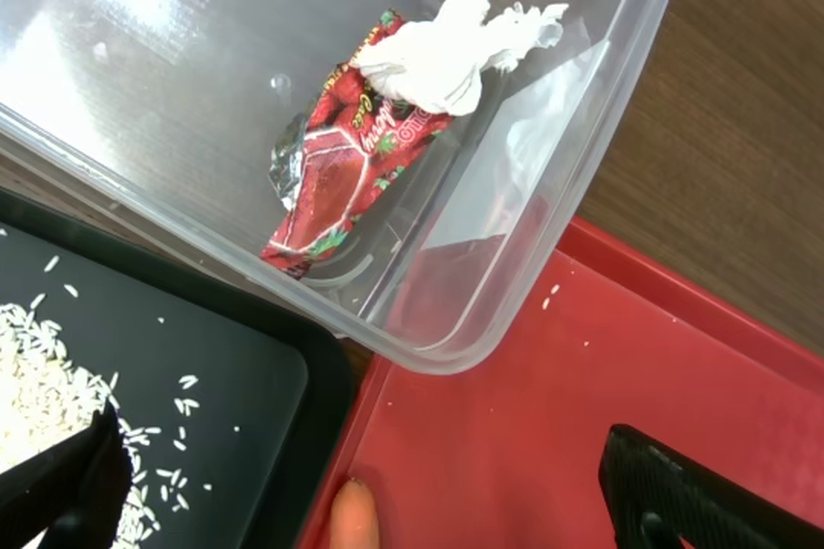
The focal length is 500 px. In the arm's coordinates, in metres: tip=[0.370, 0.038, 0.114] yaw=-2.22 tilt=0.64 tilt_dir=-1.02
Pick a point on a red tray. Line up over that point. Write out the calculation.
Red tray: pixel (472, 444)
Spot straight below the gripper: (287, 389)
Error right in the image ≈ 0.089 m
Error up in the image ≈ -0.026 m
Image right, in the arm's axes = (cos(yaw), sin(yaw)) = (cos(-2.22), sin(-2.22)) = (-0.605, -0.797)
Image up, in the arm's axes = (-sin(yaw), cos(yaw)) = (0.797, -0.605)
Move = error right × image right + error up × image up = 0.089 × (-0.605, -0.797) + (-0.026) × (0.797, -0.605) = (-0.075, -0.055) m
New position = tip + move = (0.370, 0.038) + (-0.075, -0.055) = (0.295, -0.017) m
Distance to move = √((-0.075)² + (-0.055)²) = 0.093 m
Lined up already (within 0.02 m)? 0.093 ≥ 0.02, so no
